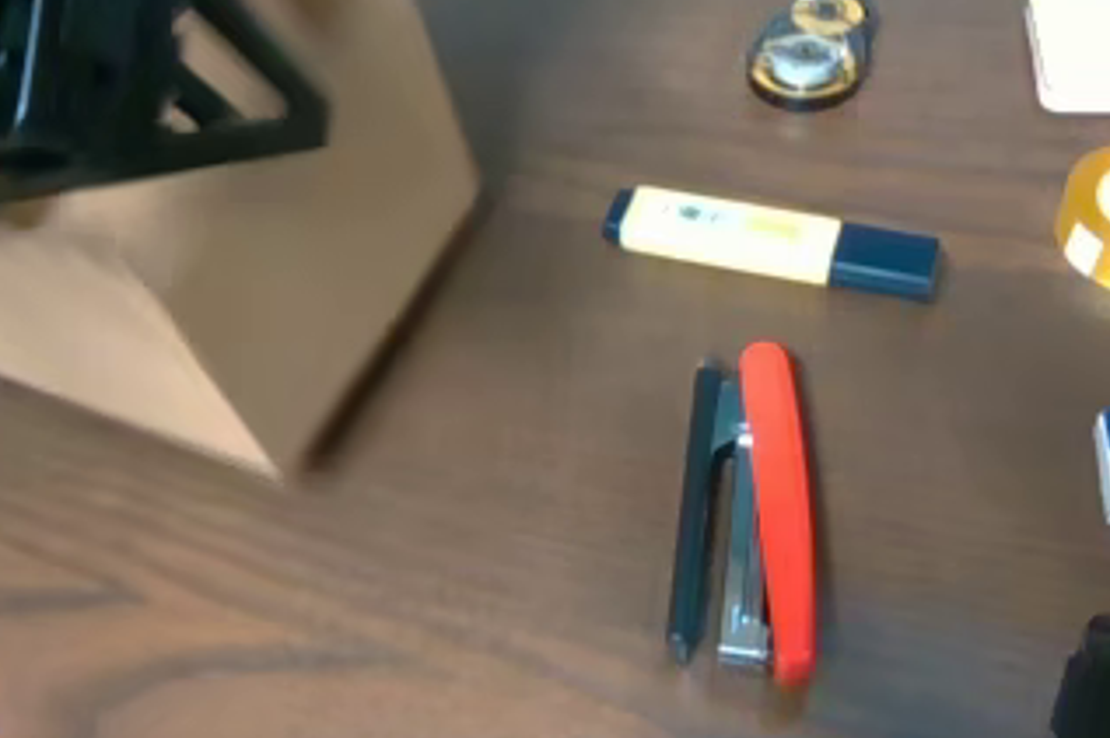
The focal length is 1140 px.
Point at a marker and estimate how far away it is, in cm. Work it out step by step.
Pixel: (814, 250)
Edge pixels: (610, 212), (937, 272)
Span in pixels = √((937 - 610)² + (272 - 212)²) = 332 px
Real span ≈ 11.4 cm
Distance = focal length × real span / span in pixels = 1140 × 11.4 / 332 = 39.1 cm
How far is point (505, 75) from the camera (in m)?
0.496
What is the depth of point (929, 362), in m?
0.371
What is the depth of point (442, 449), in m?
0.381
